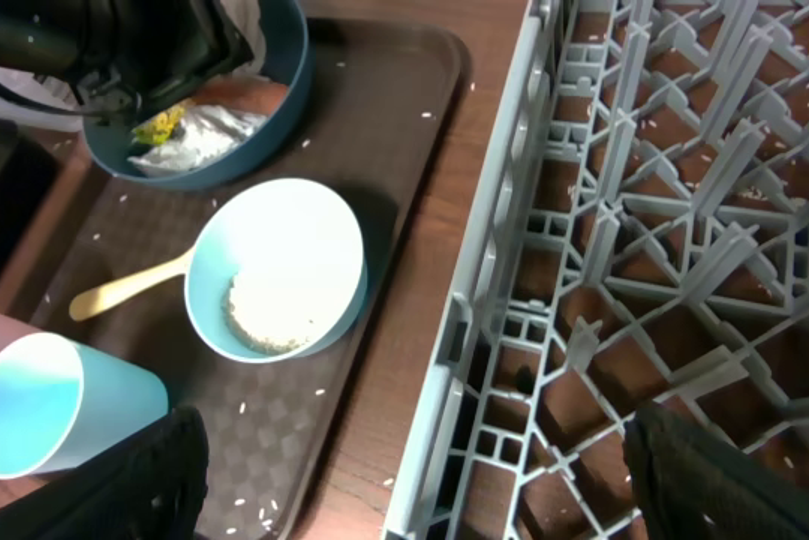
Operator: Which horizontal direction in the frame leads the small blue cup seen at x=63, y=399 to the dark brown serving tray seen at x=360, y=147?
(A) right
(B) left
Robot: (A)
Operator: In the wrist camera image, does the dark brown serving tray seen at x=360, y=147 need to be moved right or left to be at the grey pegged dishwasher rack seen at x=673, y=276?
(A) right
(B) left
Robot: (A)
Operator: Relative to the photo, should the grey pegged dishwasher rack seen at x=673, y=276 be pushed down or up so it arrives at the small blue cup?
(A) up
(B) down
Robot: (B)
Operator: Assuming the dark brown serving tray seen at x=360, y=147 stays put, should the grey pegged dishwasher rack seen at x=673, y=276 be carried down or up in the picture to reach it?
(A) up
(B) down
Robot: (A)
